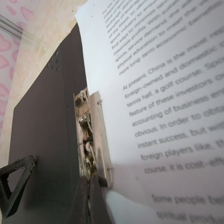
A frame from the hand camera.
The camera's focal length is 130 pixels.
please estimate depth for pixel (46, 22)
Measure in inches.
Roughly 11.5 in
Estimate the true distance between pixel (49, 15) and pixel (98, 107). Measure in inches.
Roughly 12.7 in
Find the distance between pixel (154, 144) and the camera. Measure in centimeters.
Roughly 7.2 cm
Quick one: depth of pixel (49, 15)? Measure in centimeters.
Roughly 28.8 cm
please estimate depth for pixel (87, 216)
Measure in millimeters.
Roughly 65 mm
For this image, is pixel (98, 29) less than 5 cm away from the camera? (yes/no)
No
